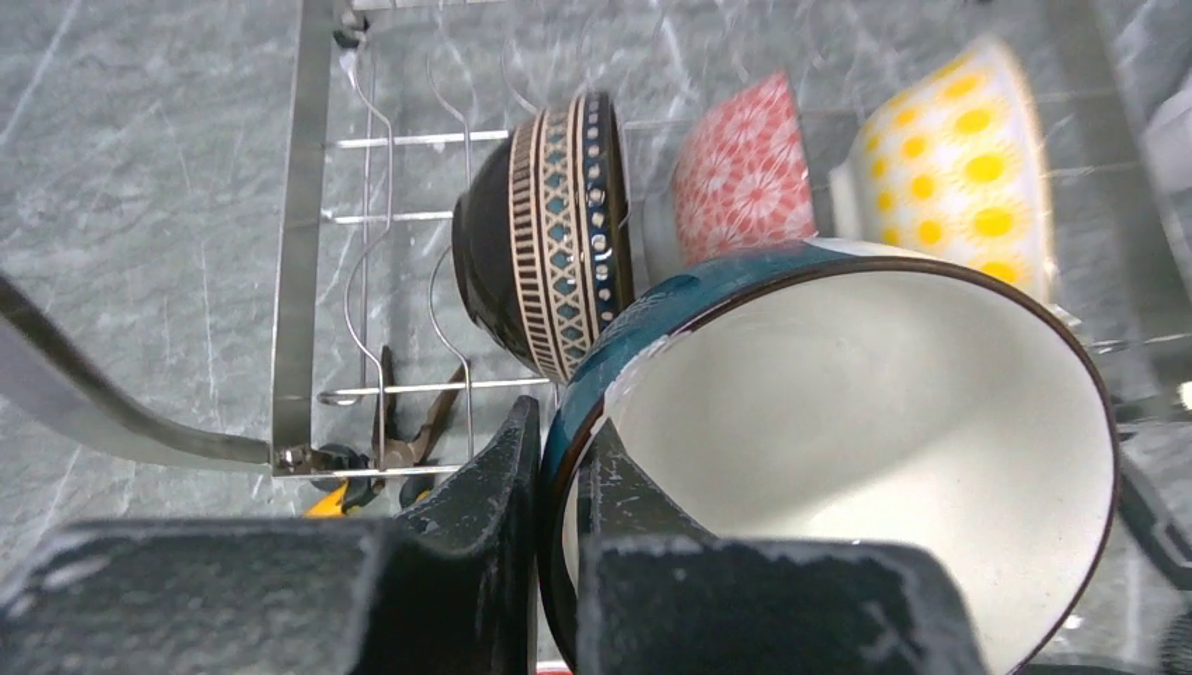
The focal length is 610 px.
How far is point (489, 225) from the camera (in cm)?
19.7
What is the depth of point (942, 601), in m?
0.03
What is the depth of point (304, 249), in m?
0.27
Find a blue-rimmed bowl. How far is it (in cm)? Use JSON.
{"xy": [851, 397], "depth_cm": 15.4}
